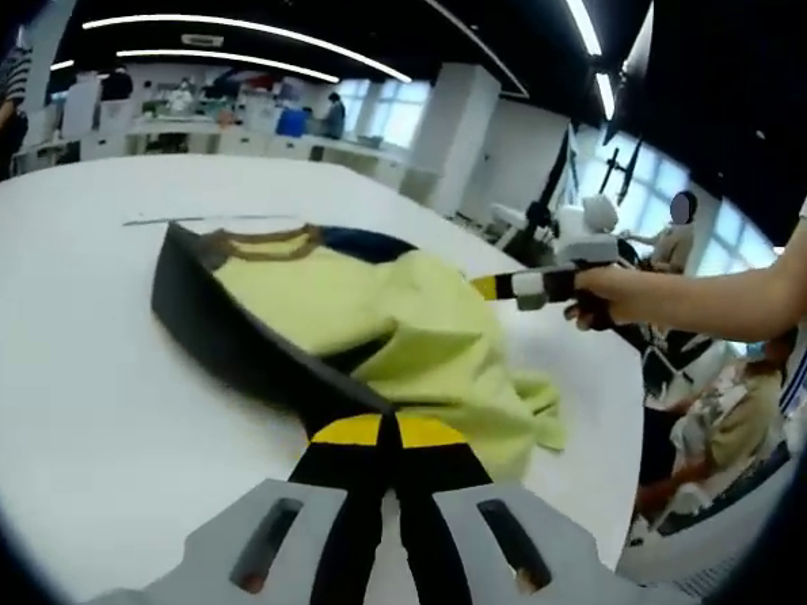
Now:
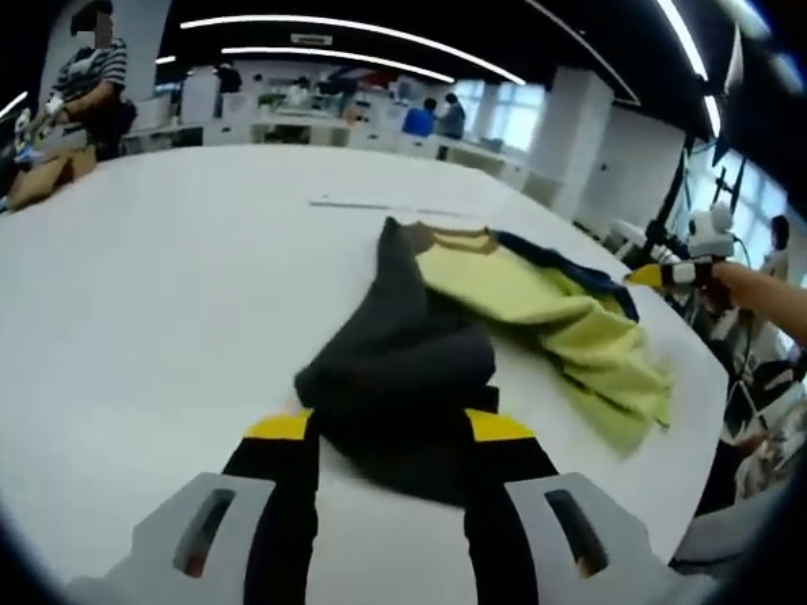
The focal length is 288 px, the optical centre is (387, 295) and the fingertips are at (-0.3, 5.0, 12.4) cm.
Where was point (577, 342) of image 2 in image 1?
[386, 375]
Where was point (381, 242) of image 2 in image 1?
[161, 260]
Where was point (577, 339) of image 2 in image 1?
[385, 371]
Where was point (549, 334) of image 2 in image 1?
[354, 366]
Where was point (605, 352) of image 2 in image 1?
[431, 383]
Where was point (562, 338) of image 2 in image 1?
[365, 371]
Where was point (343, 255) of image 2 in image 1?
[136, 277]
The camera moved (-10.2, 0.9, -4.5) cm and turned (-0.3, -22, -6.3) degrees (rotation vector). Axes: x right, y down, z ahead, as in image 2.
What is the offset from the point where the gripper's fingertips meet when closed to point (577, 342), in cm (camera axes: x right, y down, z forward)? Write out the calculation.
In image 1: (386, 375)
Lens distortion: too large to triangulate
Depth by eye ≈ 20.0 cm
Right of the camera ≈ 15.8 cm
Down from the camera ≈ 4.0 cm
Offset = (right, down, depth) − fingertips = (15.8, 4.0, 20.0) − (-0.3, 5.0, 12.4) = (16.1, -1.0, 7.6) cm
Between the fingers? no
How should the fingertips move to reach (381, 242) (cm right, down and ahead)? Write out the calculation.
In image 1: (161, 260)
Lens distortion: too large to triangulate
Depth by eye ≈ 31.2 cm
Right of the camera = (x − centre x) × depth / focal length = (381 − 387) × 31.2 / 288 = -0.6 cm
Down from the camera = (y − centre y) × depth / focal length = (242 − 295) × 31.2 / 288 = -5.7 cm
Offset = (right, down, depth) − fingertips = (-0.6, -5.7, 31.2) − (-0.3, 5.0, 12.4) = (-0.3, -10.7, 18.8) cm
Between the fingers? no
